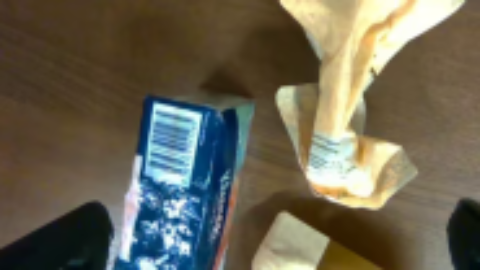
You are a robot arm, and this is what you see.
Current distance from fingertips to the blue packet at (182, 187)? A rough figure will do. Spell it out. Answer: twelve centimetres
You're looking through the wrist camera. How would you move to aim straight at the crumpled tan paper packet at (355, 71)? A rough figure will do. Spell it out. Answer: right four centimetres, up zero centimetres
